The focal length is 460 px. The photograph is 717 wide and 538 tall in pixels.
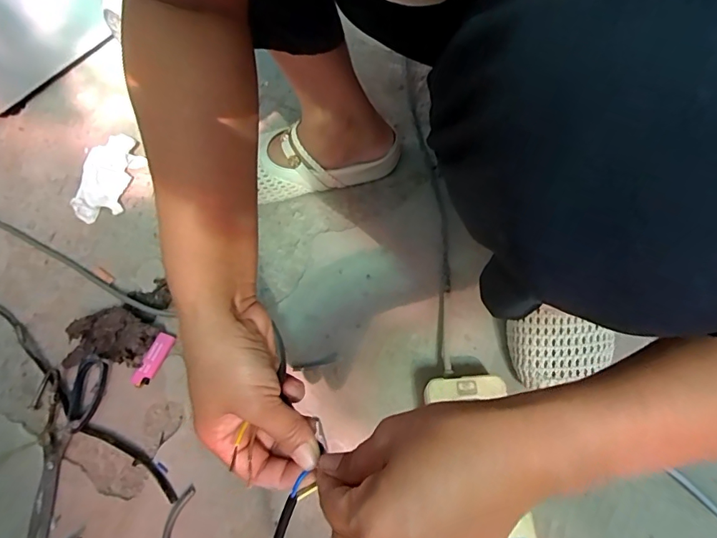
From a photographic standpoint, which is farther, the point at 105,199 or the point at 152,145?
the point at 105,199

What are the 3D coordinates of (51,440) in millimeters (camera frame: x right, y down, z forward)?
(-320, 179, 479)

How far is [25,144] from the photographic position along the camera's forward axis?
28.78 inches

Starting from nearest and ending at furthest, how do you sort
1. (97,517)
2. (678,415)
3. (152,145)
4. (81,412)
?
(678,415) < (152,145) < (97,517) < (81,412)

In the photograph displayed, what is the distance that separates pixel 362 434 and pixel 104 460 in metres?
0.268

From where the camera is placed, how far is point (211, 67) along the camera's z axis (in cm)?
29.2

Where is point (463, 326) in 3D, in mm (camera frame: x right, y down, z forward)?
(114, 62, 499)

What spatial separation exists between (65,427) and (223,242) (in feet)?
1.149

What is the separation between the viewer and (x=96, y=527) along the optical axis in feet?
1.437

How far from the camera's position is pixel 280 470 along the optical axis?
296 millimetres

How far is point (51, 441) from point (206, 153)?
388mm

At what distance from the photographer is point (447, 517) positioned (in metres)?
0.215

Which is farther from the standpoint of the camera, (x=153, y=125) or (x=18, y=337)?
(x=18, y=337)

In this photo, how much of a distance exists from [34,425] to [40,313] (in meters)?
0.142

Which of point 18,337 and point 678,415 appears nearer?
point 678,415

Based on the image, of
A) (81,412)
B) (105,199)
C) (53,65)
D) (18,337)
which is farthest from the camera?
(53,65)

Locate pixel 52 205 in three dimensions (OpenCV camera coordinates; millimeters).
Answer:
(-437, -91, 656)

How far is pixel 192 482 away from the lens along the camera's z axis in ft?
1.464

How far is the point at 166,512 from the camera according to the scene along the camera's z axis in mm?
436

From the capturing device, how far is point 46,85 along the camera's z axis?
781 millimetres

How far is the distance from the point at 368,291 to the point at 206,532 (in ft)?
0.940

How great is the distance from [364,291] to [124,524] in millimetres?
330

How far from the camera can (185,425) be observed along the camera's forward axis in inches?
18.90
